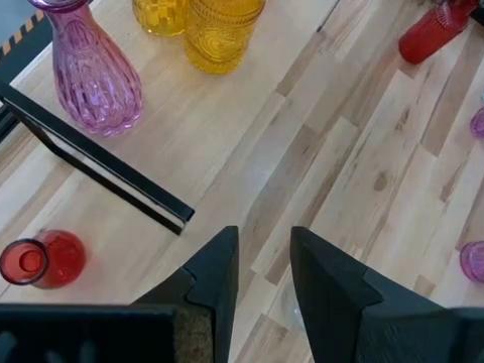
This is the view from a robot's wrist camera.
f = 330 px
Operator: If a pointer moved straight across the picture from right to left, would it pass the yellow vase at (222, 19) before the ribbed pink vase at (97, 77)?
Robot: yes
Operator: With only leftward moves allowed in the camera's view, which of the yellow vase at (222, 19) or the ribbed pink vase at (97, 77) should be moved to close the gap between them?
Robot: the yellow vase
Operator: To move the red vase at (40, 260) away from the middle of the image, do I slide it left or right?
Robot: left
